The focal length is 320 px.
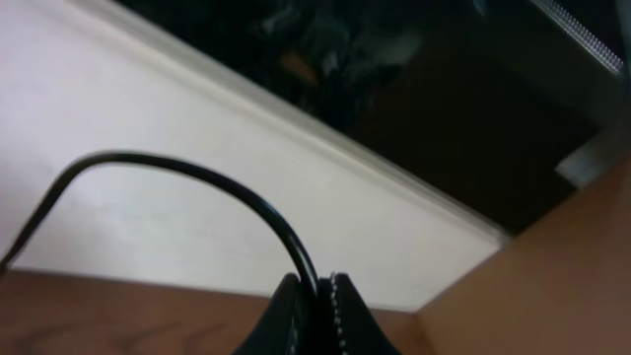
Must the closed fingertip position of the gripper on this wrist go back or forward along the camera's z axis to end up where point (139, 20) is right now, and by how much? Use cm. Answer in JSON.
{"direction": "forward", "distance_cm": 21.4}

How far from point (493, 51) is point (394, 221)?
35.6 cm

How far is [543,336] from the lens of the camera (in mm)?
804

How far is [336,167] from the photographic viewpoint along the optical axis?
498mm

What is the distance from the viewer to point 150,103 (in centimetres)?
34.2

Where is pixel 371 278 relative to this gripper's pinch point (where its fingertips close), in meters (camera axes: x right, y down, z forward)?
(0.133, 0.214, 0.696)

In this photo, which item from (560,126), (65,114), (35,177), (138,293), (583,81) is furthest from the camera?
(560,126)

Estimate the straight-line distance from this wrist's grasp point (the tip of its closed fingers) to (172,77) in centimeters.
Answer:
31.4

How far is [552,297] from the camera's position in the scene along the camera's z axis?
0.815 m

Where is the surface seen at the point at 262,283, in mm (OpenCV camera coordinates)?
(-111, 213, 648)

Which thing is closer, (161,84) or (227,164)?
(161,84)

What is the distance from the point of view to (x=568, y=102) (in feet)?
2.272

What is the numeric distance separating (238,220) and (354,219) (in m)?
0.218

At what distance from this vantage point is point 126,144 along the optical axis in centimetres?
36.4

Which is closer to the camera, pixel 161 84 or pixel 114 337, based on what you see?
pixel 161 84

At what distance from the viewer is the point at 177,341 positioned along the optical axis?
499 millimetres

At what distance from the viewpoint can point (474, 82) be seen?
57.9 centimetres

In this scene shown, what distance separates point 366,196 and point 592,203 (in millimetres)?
659

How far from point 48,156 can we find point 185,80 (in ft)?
0.565

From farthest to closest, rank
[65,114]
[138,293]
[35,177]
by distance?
1. [138,293]
2. [35,177]
3. [65,114]

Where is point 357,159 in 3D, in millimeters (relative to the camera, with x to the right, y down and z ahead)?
(64, -30, 514)

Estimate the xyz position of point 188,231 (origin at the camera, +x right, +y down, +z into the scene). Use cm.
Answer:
(-19.6, 8.1, 48.5)

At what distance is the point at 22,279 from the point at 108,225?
0.133 metres

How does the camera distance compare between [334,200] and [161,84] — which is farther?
[334,200]

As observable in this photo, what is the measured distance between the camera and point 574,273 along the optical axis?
79.5 centimetres

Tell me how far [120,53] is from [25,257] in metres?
0.324

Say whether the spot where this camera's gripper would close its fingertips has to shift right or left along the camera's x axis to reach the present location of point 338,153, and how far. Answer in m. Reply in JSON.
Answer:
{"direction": "right", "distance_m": 0.033}
